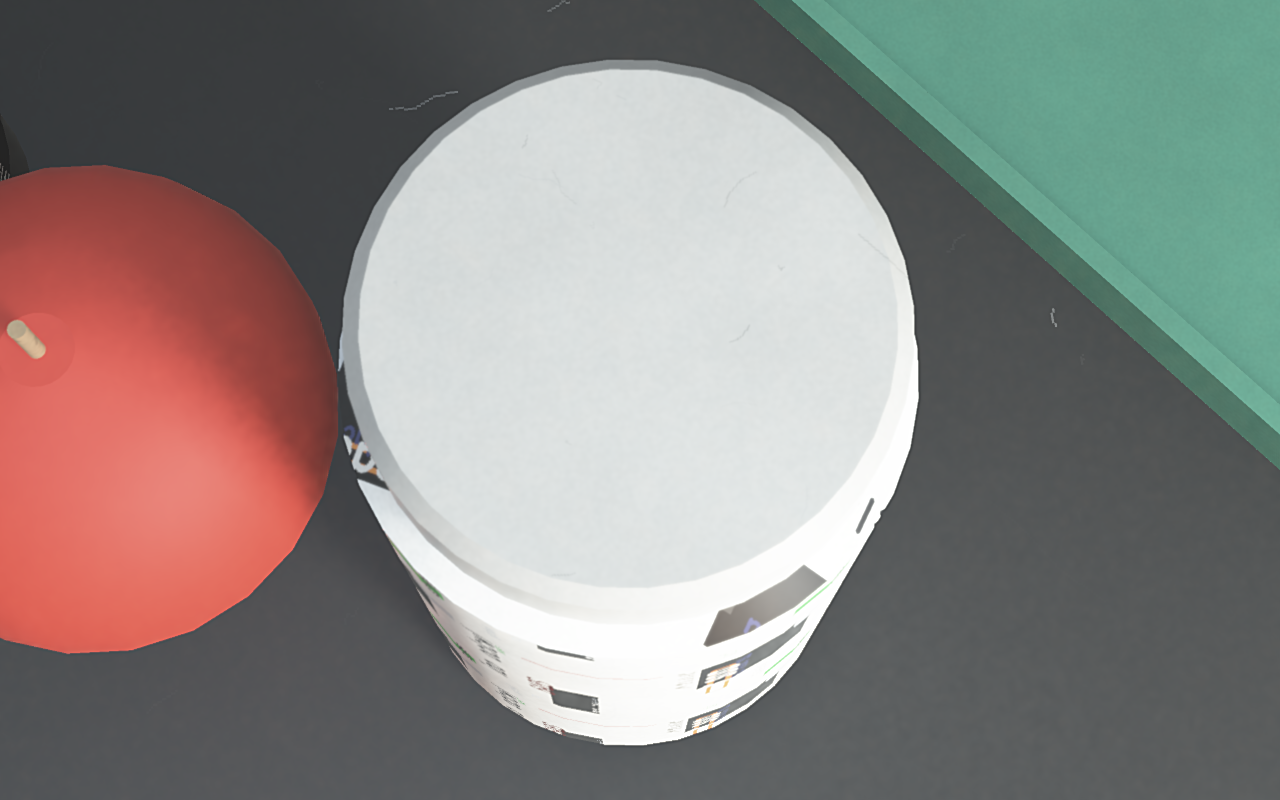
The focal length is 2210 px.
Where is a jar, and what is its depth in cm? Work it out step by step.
Location: (627, 390)
Edges: (360, 240), (868, 535)
Size in pixels = √((868 − 360)² + (535 − 240)²) = 587 px
Real size ≈ 6.6 cm
Depth = focal length × real size ÷ size in pixels = 2210 × 6.6 ÷ 587 = 24.8 cm
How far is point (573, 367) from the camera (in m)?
0.24
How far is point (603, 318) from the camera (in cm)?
23.8
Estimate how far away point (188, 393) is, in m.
0.31
